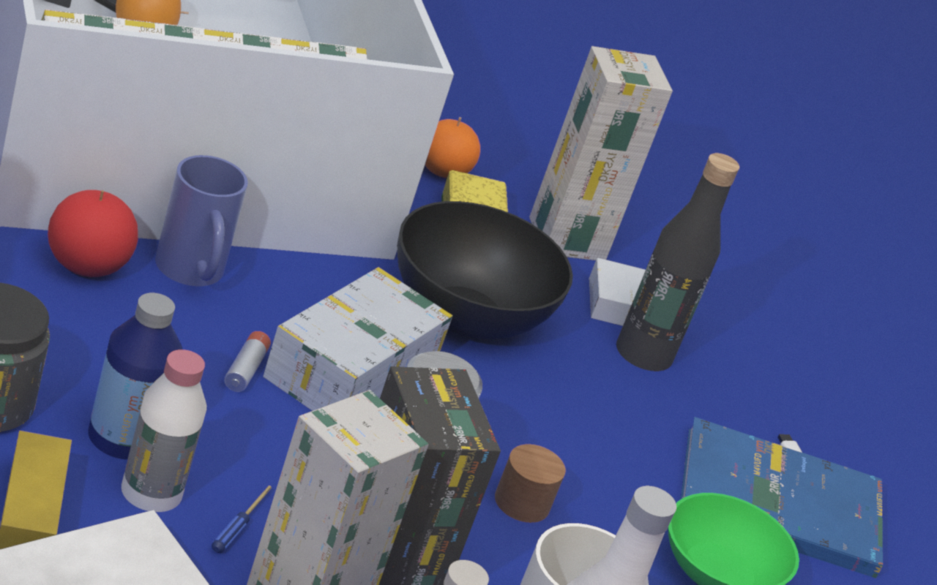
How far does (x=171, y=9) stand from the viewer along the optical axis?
7.486ft

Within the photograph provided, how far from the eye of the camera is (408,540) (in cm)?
168.2

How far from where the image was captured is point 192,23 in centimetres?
238.1

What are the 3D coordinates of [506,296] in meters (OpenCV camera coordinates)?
(0.038, 0.004, 2.113)

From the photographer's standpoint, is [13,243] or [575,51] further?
[575,51]

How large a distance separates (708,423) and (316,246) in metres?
0.420

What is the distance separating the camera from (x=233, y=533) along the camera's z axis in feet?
5.656

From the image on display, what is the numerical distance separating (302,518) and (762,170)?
41.51 inches

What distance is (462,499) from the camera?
1669 mm

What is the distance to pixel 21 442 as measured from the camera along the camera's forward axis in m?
1.696

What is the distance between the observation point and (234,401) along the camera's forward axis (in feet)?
6.151

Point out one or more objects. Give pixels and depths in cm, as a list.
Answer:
- mug [200, 220]: 195.1 cm
- box [353, 340]: 189.4 cm

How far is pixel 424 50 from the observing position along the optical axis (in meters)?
2.060

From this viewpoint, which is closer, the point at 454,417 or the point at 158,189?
the point at 454,417

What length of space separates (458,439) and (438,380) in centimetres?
7.0

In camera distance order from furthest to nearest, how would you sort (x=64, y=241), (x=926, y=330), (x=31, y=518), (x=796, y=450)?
(x=926, y=330) > (x=796, y=450) > (x=64, y=241) > (x=31, y=518)

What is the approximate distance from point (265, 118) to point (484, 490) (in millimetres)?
489

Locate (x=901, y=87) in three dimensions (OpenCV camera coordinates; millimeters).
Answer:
(565, -268, 2774)
